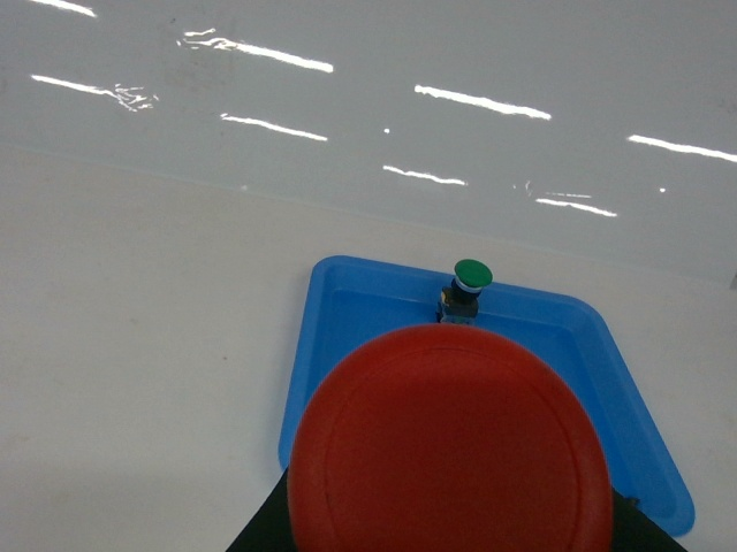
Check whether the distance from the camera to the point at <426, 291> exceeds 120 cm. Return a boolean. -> False
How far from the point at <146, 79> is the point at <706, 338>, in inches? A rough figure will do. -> 31
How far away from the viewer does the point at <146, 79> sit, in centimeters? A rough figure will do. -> 58
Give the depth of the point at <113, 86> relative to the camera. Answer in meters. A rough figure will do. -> 0.58
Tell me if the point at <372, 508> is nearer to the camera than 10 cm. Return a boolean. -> True
